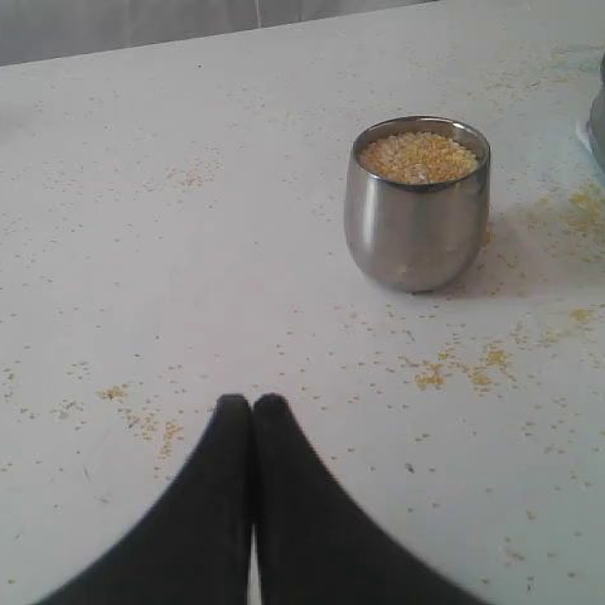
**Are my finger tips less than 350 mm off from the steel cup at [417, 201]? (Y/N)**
Y

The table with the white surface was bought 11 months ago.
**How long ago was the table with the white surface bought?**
The table was bought 11 months ago.

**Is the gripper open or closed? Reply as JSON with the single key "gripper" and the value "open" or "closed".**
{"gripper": "closed"}

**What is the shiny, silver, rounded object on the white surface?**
A metal cup

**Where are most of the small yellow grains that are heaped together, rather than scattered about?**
In the cup

